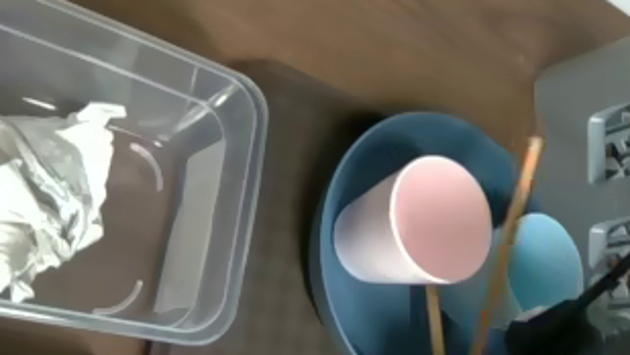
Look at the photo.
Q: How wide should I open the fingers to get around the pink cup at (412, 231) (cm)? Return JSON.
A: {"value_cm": 9.5}
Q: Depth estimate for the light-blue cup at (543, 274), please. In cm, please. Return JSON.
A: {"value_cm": 45.2}
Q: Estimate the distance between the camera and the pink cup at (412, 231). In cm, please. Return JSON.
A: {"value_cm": 37.7}
